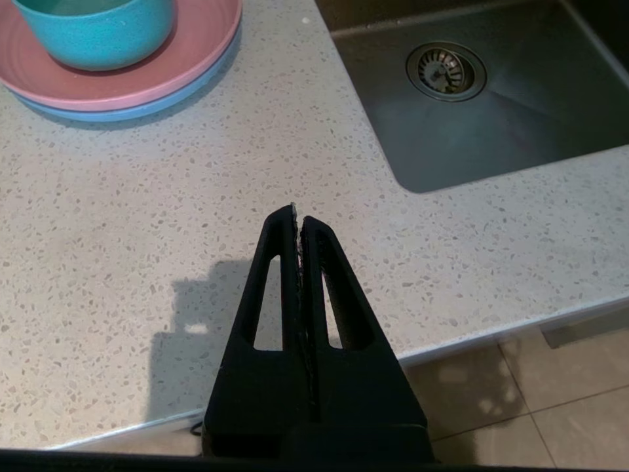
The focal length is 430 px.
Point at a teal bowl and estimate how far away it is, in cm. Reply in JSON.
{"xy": [99, 35], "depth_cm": 28.2}
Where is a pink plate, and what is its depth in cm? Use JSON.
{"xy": [64, 87], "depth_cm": 31.4}
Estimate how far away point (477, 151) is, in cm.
57.6
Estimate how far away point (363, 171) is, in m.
0.301
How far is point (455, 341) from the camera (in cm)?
25.2
